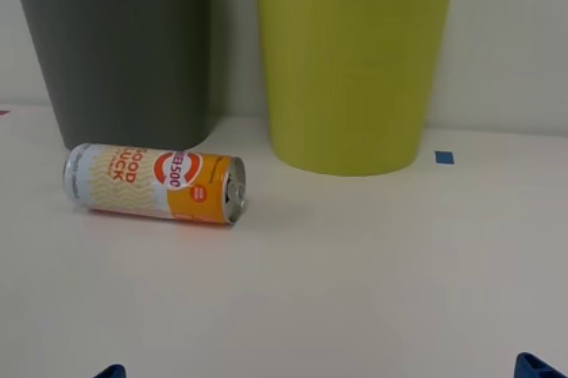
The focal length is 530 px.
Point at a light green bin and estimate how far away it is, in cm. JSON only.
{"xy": [351, 23], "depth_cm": 44.5}
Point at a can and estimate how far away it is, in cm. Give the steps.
Position in the image: (120, 180)
Endpoints: (63, 173), (244, 191)
Apparent span = √((244 − 63)² + (191 − 173)²) = 182 px
Physical span ≈ 14.0 cm
Distance = focal length × physical span ÷ apparent span = 530 × 14.0 ÷ 182 = 40.8 cm
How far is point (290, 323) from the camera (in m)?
0.31
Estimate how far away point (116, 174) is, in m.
0.40
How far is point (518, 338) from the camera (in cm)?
30.7
